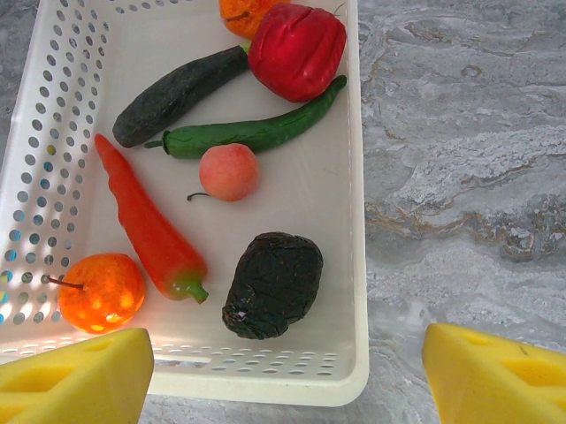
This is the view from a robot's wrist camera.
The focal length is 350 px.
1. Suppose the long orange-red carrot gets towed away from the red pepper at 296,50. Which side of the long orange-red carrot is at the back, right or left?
Right
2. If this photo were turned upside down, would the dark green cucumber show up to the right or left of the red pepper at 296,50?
Right
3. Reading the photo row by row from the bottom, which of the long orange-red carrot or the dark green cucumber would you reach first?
The long orange-red carrot
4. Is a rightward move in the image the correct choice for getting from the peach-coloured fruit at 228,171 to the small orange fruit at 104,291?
No
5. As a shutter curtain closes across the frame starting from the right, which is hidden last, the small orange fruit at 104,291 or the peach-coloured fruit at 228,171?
The small orange fruit
